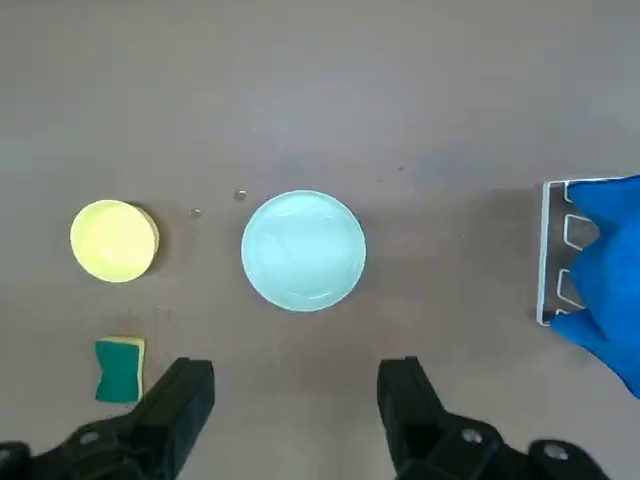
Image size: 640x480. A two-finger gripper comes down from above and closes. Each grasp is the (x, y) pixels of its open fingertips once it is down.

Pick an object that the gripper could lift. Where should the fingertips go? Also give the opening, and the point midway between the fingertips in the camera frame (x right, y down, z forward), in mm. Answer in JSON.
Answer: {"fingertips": [[127, 246], [142, 280]], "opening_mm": 56, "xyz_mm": [-284, 30, 581]}

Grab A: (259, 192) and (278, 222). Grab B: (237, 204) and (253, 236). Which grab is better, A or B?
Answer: A

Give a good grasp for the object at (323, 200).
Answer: [[282, 309], [290, 288]]

